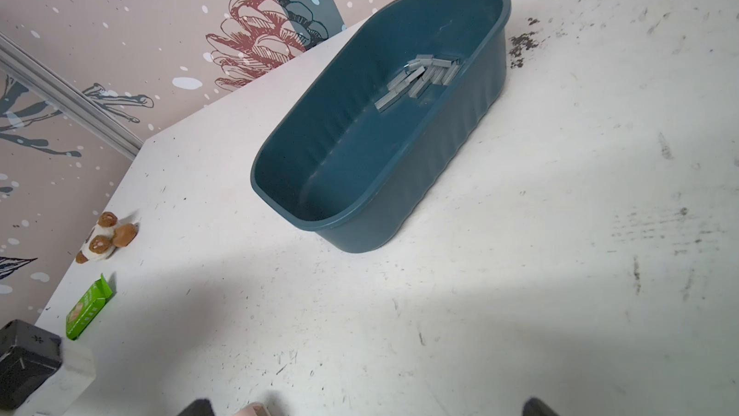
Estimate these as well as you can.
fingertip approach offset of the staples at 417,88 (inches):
11.9
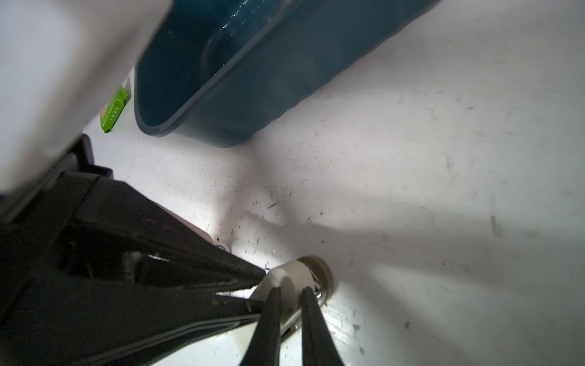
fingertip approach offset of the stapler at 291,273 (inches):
0.3
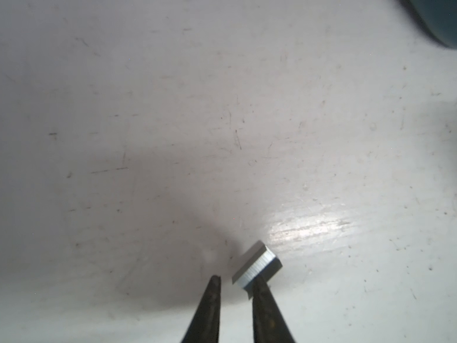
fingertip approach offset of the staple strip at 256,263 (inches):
0.5
